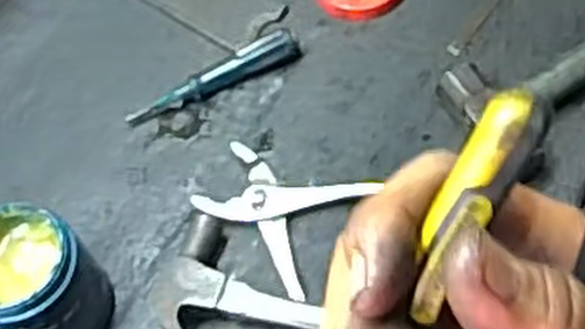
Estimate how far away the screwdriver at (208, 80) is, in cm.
83.9
